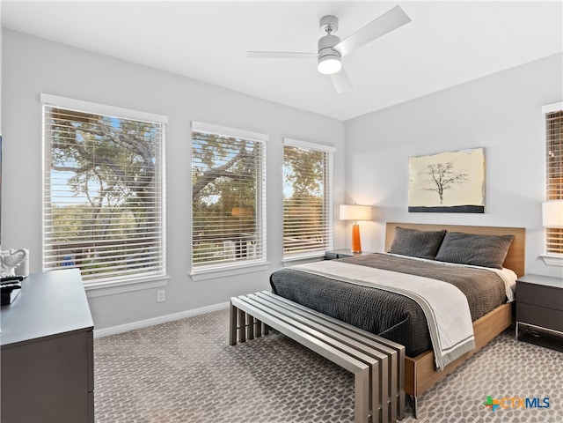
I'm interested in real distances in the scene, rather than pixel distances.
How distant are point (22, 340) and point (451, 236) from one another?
149 inches

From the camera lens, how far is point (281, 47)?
2.83 metres

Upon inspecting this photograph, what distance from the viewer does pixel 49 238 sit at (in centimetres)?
274

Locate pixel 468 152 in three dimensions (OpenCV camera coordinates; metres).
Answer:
(2.19, -0.70, 3.66)

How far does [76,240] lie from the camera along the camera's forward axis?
287cm

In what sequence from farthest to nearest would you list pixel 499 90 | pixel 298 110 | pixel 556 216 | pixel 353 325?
pixel 298 110 > pixel 499 90 > pixel 556 216 > pixel 353 325

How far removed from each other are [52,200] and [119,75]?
1348 mm

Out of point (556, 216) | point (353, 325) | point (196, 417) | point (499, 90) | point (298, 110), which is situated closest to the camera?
point (196, 417)

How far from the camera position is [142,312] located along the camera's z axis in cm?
324

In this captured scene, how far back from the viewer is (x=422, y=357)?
1883 mm

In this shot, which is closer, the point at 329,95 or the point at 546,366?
the point at 546,366

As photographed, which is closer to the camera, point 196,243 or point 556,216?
point 556,216

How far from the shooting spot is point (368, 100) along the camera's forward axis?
420cm

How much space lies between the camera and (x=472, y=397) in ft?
6.61

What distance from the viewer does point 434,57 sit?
304 centimetres

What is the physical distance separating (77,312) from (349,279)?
192 centimetres

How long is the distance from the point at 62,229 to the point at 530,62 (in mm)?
4814

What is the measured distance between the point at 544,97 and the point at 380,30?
2244 millimetres

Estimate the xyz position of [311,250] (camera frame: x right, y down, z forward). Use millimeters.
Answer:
(463, 597, 4766)

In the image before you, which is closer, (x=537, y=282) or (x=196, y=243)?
(x=537, y=282)

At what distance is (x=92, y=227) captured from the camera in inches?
116

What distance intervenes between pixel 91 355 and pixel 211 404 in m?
1.11

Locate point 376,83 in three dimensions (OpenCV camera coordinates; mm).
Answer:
(1112, -1492, 3643)
